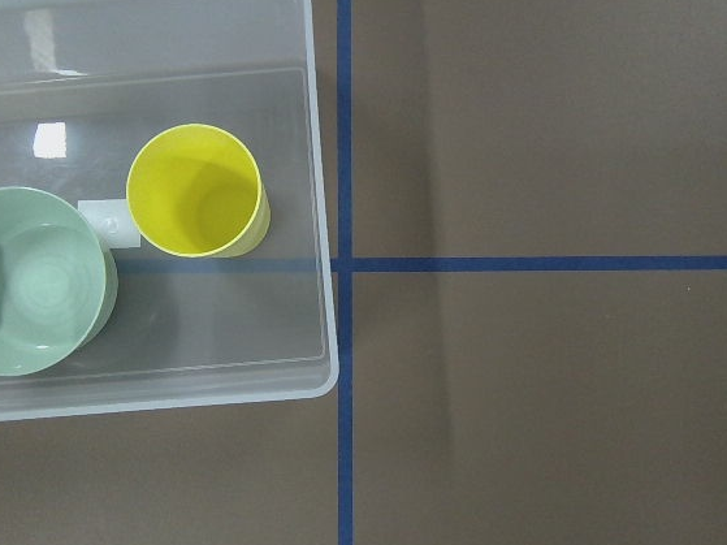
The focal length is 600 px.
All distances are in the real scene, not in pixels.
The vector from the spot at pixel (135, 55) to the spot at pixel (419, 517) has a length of 375 mm.
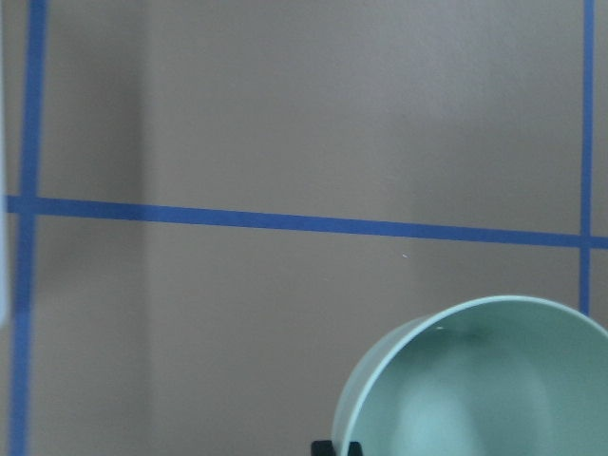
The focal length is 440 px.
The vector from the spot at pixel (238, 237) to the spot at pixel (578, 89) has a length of 297 mm.
